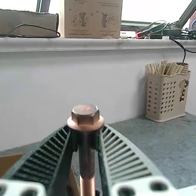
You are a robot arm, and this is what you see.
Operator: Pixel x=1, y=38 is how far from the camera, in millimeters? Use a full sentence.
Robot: Relative to the camera, pixel x=1, y=38 sits at a depth of 392 mm.
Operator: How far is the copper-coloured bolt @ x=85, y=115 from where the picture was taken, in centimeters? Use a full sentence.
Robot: The camera is separated from the copper-coloured bolt @ x=85, y=115 by 11.4 cm.
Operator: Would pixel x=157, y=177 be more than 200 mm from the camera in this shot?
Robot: No
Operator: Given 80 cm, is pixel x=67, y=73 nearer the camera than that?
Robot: Yes
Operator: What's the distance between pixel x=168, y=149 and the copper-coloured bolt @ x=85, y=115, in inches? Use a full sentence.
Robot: Pixel x=168, y=149 and the copper-coloured bolt @ x=85, y=115 are 17.8 in apart.
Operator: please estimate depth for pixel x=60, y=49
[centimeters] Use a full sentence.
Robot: Looking through the camera, pixel x=60, y=49 is about 47.5 cm away.
